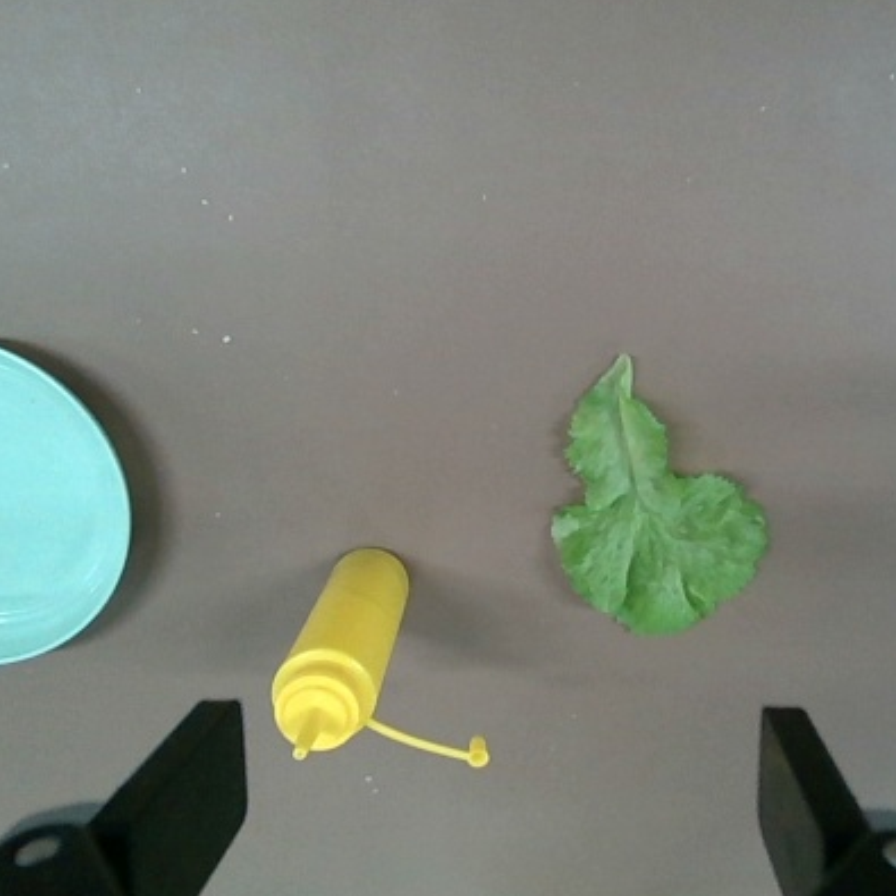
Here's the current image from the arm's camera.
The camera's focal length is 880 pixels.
Q: If the screen darkens row by row starting at the bottom, which of the yellow squeeze bottle located at [327, 681] or the green lettuce leaf goes dark first?
A: The yellow squeeze bottle
Q: To move the green lettuce leaf toward the middle of the image, do I slide it right or left?
A: Left
Q: Suppose the green lettuce leaf gets nudged to the right in the picture; would it end up more centred?
A: No
